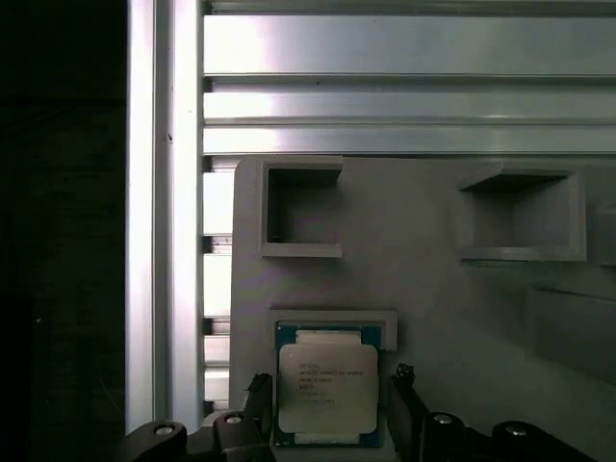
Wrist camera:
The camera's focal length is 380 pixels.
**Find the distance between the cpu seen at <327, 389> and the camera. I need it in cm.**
That's 16.3 cm.

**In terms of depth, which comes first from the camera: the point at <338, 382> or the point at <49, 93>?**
The point at <338, 382> is the nearer one.

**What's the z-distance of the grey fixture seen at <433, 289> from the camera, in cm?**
About 18.1 cm.

